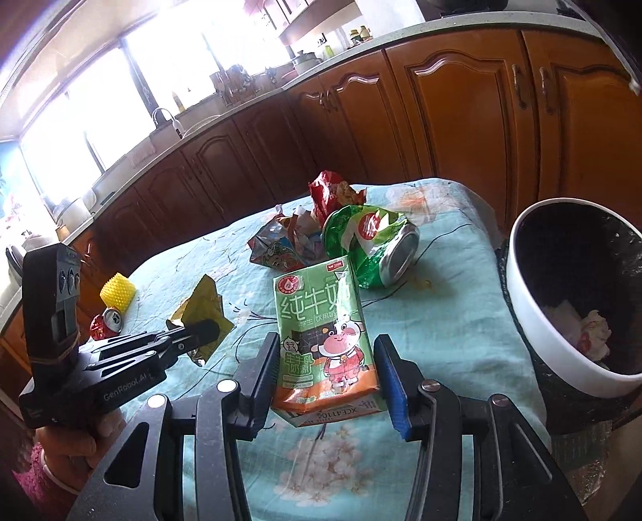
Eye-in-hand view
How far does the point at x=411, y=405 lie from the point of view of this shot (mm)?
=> It's about 70 mm away.
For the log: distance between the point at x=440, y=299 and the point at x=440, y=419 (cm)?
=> 12.8 cm
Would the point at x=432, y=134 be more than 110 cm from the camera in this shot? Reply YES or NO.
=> NO
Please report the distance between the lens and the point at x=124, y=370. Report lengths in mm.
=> 90 mm or so.
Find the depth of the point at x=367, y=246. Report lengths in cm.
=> It's 21.1 cm away.
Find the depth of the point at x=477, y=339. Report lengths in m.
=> About 0.137 m from the camera.
